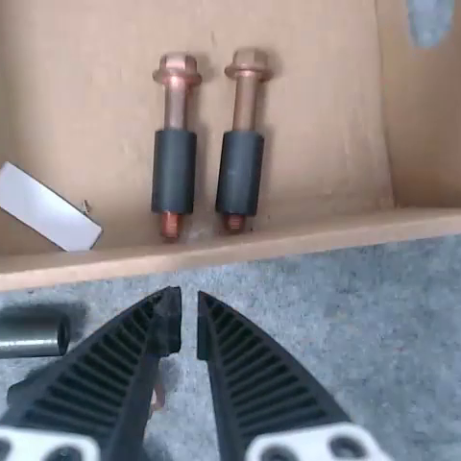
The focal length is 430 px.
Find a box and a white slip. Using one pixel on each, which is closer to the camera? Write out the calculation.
Box: at (188, 257), depth: about 12.9 cm
White slip: at (42, 206), depth: about 19.0 cm
Compare the depths: 12.9 < 19.0
Closer: box
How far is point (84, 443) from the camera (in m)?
0.074
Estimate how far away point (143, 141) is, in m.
0.193
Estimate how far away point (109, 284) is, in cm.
19.6
